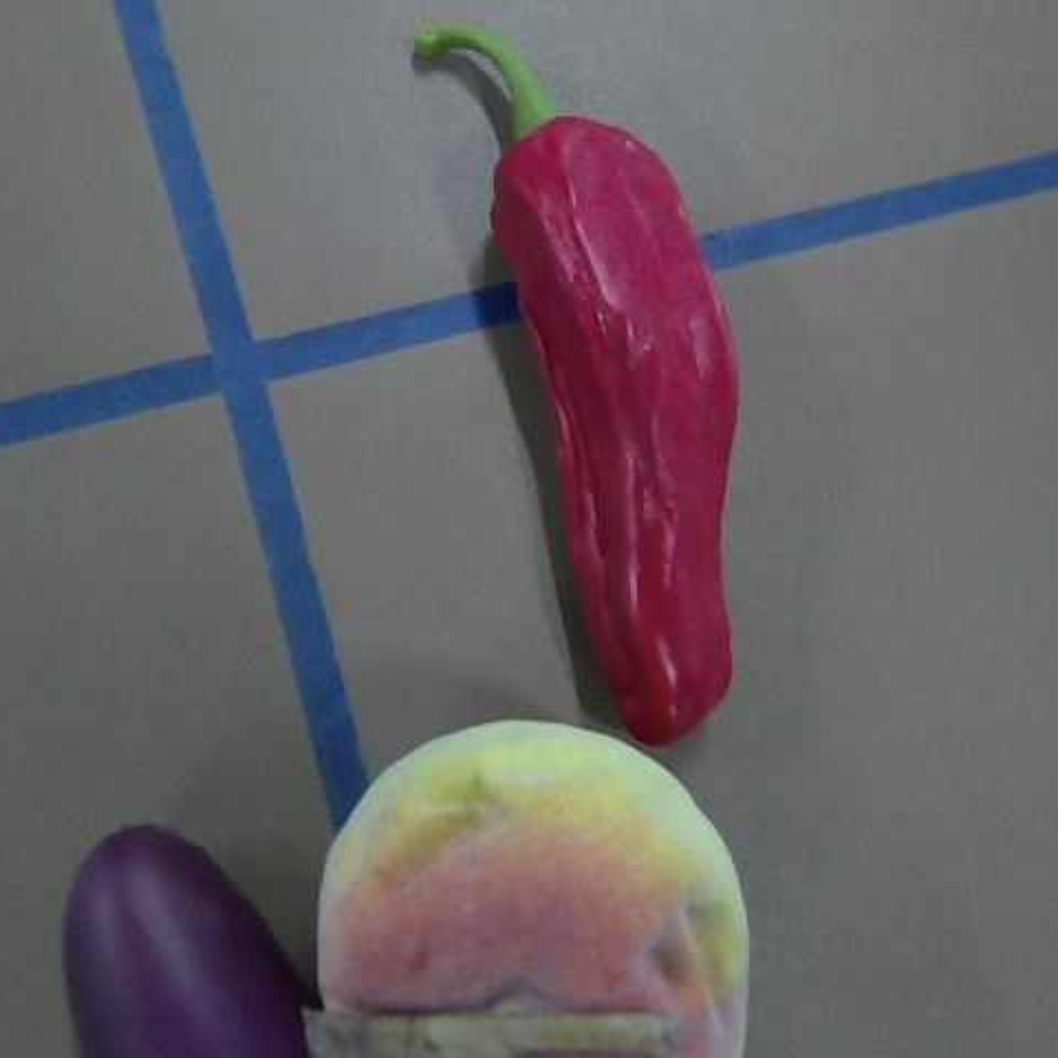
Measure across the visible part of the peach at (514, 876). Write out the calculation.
True size ~ 7.0 cm
Opposite edges: (330, 852), (743, 907)
Size in the image = sqrt((743 - 330)**2 + (907 - 852)**2) = 417 px
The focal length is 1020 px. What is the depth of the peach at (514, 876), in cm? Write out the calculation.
Distance from the camera = focal length * true size / size in the image = 1020 * 7.0 / 417 = 17.1 cm
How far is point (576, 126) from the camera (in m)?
0.22
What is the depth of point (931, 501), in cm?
24.7
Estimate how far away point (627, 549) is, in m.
0.21
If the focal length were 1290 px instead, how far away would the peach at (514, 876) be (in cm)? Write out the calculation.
Distance from the camera = focal length * true size / size in the image = 1290 * 7.0 / 417 = 21.7 cm
